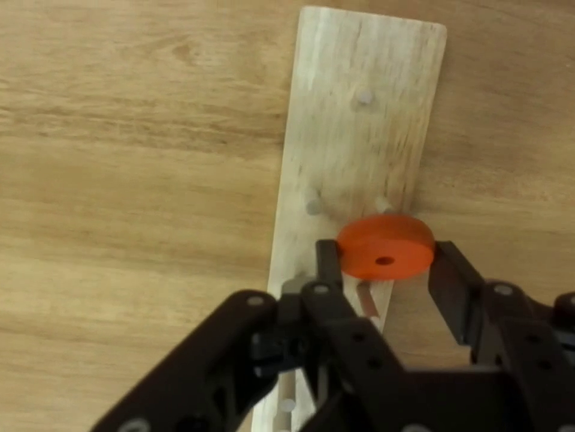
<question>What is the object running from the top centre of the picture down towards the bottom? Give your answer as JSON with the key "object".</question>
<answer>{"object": "wooden board with pegs"}</answer>
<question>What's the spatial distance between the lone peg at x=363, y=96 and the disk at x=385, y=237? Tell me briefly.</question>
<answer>I'd say 5.9 centimetres.</answer>
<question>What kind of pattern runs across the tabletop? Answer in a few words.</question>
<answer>Horizontal wood grain</answer>
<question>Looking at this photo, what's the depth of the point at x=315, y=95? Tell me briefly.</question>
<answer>Close to 17.3 centimetres.</answer>
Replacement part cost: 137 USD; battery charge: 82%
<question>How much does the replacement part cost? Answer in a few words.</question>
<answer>137 USD</answer>
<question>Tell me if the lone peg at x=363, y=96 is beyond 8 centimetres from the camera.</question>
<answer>Yes</answer>
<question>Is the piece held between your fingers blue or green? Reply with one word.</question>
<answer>Orange</answer>
